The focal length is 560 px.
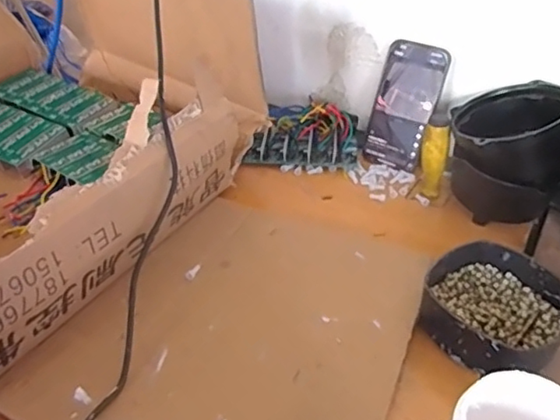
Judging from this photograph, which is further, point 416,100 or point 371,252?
point 416,100

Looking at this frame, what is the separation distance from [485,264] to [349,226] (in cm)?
15.5

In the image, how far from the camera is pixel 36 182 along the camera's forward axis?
62.6cm

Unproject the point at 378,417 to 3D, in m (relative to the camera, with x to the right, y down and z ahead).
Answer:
(0.079, 0.167, 0.475)

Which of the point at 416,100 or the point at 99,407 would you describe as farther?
the point at 416,100

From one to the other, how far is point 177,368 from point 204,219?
0.206 m

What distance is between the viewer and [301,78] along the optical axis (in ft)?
2.813

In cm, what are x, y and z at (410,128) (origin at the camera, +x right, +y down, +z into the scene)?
(17.0, -10.9, 74.9)

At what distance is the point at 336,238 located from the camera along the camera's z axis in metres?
0.658

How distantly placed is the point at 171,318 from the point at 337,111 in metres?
0.406

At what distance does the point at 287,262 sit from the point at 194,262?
10.0 cm

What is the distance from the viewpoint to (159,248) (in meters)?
0.624

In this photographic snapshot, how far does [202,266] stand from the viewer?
0.603 m

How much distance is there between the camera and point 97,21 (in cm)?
81.2

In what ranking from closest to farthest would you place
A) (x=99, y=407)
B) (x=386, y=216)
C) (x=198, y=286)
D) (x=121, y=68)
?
(x=99, y=407) < (x=198, y=286) < (x=386, y=216) < (x=121, y=68)

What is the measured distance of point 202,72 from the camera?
23.57 inches

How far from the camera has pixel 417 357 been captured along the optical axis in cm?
53.0

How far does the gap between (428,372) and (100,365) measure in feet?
0.952

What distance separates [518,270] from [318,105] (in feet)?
1.176

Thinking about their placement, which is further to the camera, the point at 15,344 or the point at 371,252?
the point at 371,252

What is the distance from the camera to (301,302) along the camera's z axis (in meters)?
0.565

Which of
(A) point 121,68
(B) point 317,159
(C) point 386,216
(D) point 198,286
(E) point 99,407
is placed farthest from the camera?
(A) point 121,68

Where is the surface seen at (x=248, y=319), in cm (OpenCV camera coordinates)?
(-3.2, 10.4, 54.7)
